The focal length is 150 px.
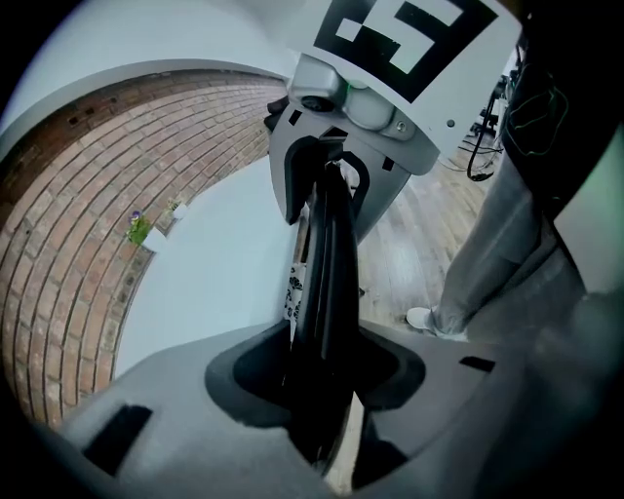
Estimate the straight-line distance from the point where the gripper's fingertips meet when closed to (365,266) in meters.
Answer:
0.826

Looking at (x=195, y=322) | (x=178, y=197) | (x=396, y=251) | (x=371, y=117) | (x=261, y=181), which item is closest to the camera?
(x=371, y=117)

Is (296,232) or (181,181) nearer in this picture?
(296,232)

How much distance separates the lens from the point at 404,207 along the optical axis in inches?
39.95

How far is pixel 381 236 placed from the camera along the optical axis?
0.945m

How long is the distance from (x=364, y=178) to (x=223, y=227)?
0.698ft

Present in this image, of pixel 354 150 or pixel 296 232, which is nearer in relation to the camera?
pixel 354 150

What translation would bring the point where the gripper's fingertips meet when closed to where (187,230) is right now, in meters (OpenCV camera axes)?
(-0.327, -0.098, 0.203)

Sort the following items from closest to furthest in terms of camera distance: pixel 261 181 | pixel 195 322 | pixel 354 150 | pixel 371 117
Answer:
pixel 371 117, pixel 354 150, pixel 195 322, pixel 261 181

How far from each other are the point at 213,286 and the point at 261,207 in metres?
0.130

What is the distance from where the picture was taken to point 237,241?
180 mm

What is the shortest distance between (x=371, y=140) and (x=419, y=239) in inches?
39.50

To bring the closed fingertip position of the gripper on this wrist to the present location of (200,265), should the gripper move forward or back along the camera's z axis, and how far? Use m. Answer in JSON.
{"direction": "forward", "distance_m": 0.067}

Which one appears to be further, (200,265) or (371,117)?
(200,265)

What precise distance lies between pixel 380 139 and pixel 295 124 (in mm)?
68

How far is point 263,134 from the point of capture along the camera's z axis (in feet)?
3.842

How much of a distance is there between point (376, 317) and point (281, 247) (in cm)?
75.6

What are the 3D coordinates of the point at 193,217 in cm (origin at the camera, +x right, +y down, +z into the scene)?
(-34.7, -8.8, 36.2)

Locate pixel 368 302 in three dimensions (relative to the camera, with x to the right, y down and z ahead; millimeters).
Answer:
(310, 302, 750)

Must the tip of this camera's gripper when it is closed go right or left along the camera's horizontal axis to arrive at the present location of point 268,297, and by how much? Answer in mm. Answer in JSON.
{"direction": "left", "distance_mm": 45}

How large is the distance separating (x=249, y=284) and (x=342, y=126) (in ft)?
0.512

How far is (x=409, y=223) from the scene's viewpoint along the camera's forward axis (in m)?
0.921

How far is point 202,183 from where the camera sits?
61.6 cm

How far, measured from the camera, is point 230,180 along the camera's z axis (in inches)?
16.65

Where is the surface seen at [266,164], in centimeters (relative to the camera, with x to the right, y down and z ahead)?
(-12.5, -23.4, 37.0)

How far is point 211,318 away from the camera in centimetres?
13.3

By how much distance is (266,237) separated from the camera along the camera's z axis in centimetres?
16.5
